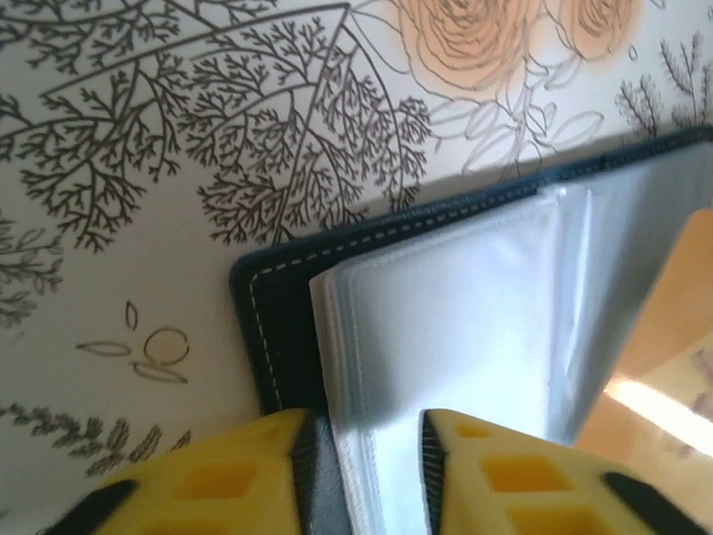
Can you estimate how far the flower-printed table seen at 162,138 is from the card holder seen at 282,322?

approximately 3.8 cm

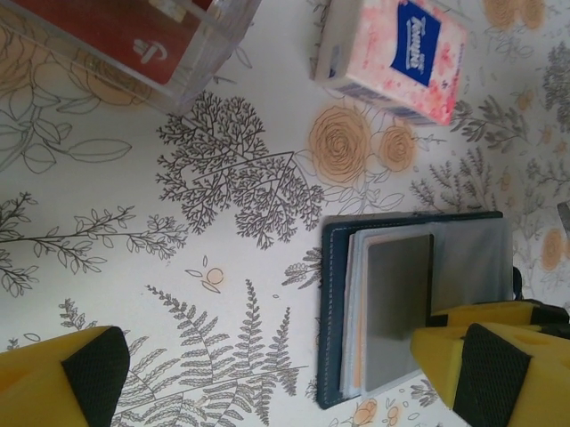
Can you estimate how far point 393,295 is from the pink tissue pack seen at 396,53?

approximately 12.6 cm

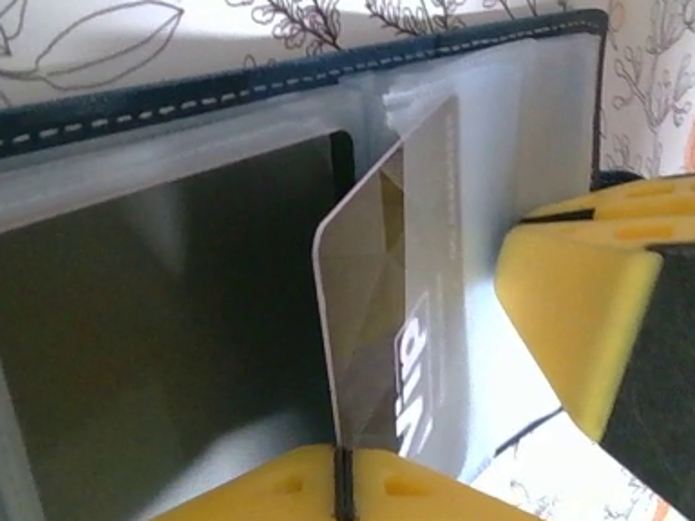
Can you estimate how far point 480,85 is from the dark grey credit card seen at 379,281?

approximately 5.0 cm

